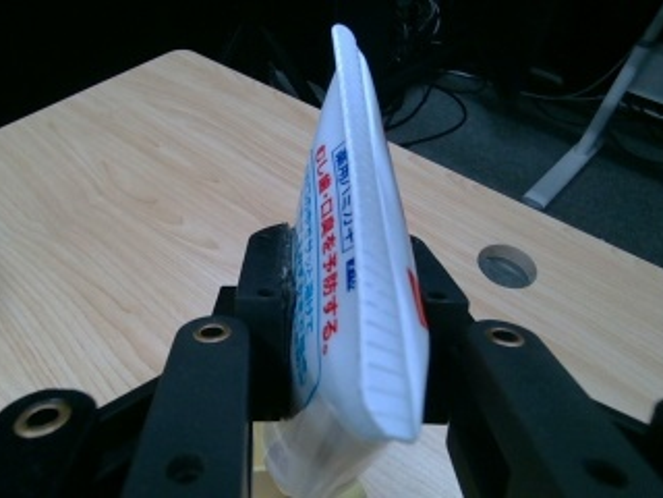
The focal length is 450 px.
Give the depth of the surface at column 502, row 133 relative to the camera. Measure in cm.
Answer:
About 163.3 cm.
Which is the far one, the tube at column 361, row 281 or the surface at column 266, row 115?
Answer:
The surface at column 266, row 115.
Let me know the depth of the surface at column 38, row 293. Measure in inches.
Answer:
About 14.1 in.
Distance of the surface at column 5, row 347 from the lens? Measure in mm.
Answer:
About 325 mm.
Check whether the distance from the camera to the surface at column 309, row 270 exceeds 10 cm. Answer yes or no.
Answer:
No.
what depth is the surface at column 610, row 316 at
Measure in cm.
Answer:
About 37.4 cm.
